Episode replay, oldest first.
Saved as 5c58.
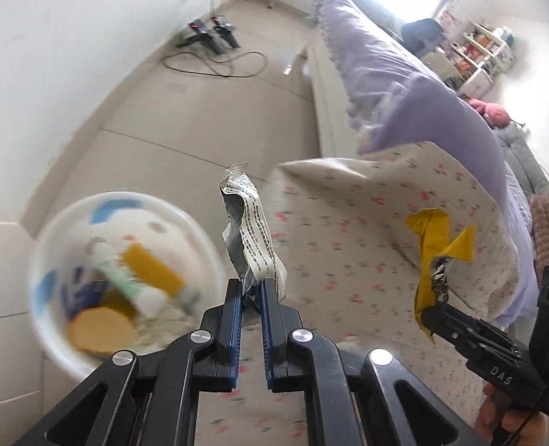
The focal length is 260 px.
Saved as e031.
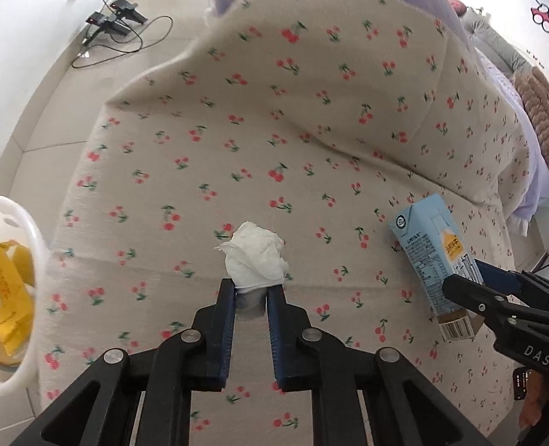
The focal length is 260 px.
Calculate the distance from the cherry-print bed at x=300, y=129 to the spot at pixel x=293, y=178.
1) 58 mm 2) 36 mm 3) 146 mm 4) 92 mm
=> 1
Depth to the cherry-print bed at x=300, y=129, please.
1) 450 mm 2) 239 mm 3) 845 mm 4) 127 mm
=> 2
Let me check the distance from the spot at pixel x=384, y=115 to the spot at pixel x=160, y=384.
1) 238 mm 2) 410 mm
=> 1
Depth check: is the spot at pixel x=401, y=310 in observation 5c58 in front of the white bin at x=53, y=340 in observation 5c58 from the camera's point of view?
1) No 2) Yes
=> 1
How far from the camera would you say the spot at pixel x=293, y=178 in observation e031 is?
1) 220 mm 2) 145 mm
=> 1
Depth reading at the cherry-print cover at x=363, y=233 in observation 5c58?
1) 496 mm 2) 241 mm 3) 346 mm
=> 3
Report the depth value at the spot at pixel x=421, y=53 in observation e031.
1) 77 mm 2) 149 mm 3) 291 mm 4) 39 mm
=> 2
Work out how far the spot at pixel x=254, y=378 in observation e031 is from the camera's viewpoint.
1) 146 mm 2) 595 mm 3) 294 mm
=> 1
